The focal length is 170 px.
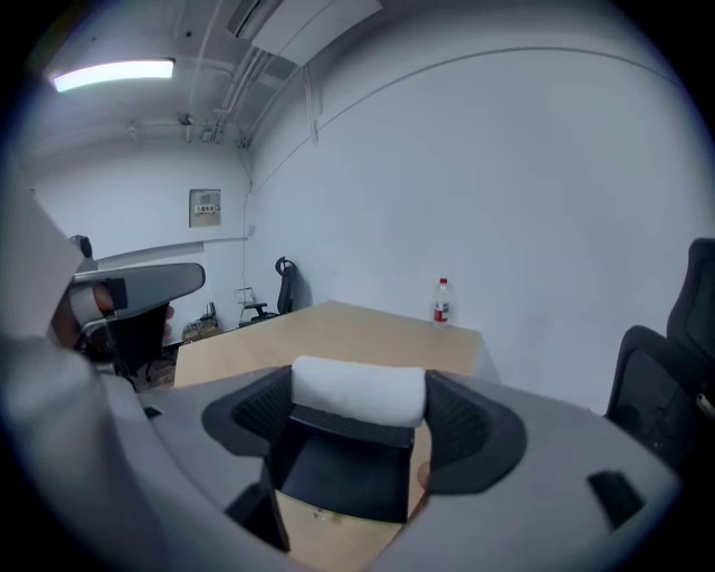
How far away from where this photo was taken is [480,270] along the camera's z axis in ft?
2.055

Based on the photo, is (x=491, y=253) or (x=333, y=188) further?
(x=333, y=188)

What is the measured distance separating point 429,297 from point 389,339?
11.76 inches

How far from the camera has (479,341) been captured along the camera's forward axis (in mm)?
626

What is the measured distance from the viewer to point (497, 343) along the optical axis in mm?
613

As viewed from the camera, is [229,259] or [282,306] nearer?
[282,306]

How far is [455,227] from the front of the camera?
66.2cm

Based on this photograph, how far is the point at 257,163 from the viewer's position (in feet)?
6.229

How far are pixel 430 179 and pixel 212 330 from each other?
9.668ft

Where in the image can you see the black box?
[340,475]

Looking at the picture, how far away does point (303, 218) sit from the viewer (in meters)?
1.359

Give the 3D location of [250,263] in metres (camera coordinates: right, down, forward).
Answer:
(-1.706, -0.389, 2.360)

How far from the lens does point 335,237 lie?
1147 mm

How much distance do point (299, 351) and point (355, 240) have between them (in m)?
0.718

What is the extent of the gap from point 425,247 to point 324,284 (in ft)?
2.730

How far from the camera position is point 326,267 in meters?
1.268

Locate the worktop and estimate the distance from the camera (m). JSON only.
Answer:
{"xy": [335, 335], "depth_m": 0.741}

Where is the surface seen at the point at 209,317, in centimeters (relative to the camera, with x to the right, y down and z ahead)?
(-221.3, 44.0, 198.1)

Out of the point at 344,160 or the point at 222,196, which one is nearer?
the point at 344,160
